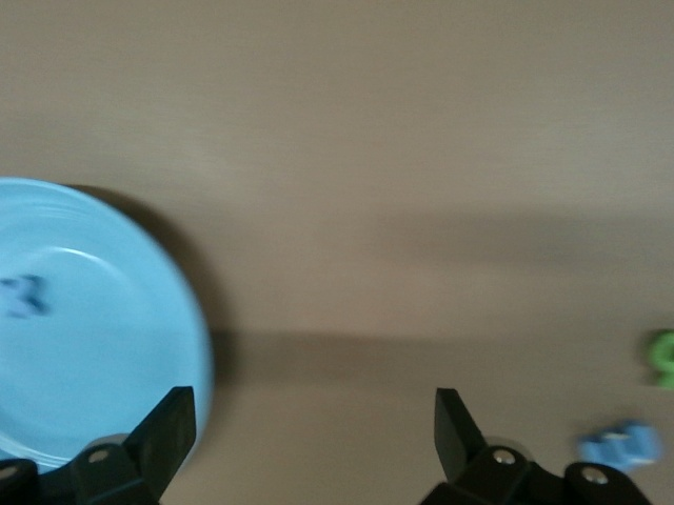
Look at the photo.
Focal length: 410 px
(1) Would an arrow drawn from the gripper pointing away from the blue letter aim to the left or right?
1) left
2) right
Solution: 1)
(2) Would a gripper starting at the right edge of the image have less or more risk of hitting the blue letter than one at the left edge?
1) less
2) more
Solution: 2)
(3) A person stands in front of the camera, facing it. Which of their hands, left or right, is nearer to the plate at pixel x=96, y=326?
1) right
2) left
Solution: 1)
